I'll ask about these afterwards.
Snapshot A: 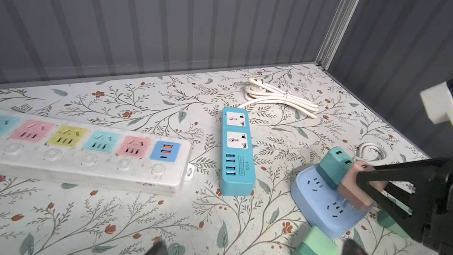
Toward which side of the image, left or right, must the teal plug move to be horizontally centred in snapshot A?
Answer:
Left.
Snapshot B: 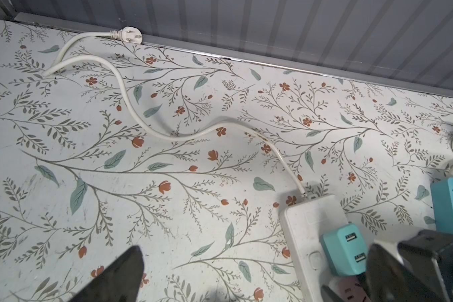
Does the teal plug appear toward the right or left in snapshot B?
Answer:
Right.
